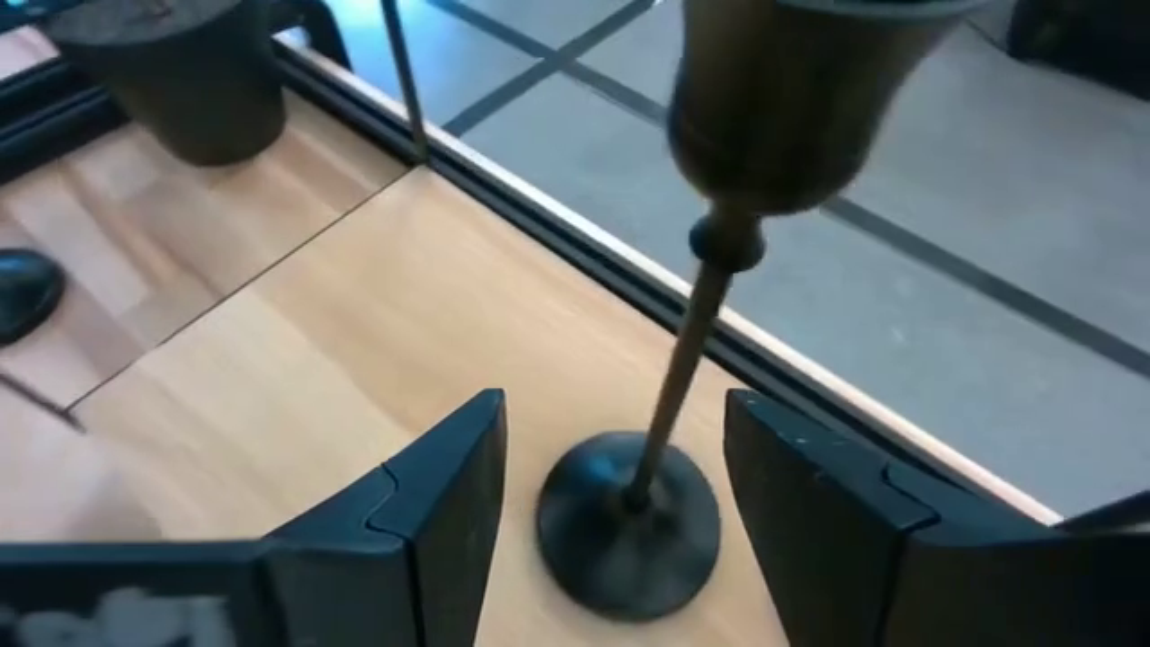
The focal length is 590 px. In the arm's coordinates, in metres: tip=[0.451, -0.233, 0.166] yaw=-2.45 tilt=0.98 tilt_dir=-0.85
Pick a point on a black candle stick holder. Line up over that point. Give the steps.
Black candle stick holder: at (628, 522)
Spot straight below the gripper: (611, 573)
Gap right in the picture ≈ 0.006 m
Gap up in the picture ≈ 0.017 m
Picture right, in the arm's axes = (cos(yaw), sin(yaw)) = (cos(-2.45), sin(-2.45)) = (-0.770, -0.638)
Picture up, in the arm's axes = (-sin(yaw), cos(yaw)) = (0.638, -0.770)
Move = gap right × picture right + gap up × picture up = 0.006 × (-0.770, -0.638) + 0.017 × (0.638, -0.770) = (0.006, -0.017) m
New position = tip + move = (0.451, -0.233) + (0.006, -0.017) = (0.457, -0.250) m
Length of the move = √(0.006² + (-0.017)²) = 0.018 m
Lined up already (within 0.02 m)? 0.018 < 0.02, so yes
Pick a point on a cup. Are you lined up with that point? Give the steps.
Cup: at (802, 90)
Spot straight below the gripper: (611, 573)
Gap right in the picture ≈ 0.014 m
Gap up in the picture ≈ 0.003 m
Picture right, in the arm's axes = (cos(yaw), sin(yaw)) = (cos(-2.45), sin(-2.45)) = (-0.770, -0.638)
Picture up, in the arm's axes = (-sin(yaw), cos(yaw)) = (0.638, -0.770)
Move = gap right × picture right + gap up × picture up = 0.014 × (-0.770, -0.638) + 0.003 × (0.638, -0.770) = (-0.009, -0.011) m
New position = tip + move = (0.451, -0.233) + (-0.009, -0.011) = (0.442, -0.244) m
Length of the move = √((-0.009)² + (-0.011)²) = 0.014 m
Lined up (within 0.02 m)? 0.014 < 0.02, so yes
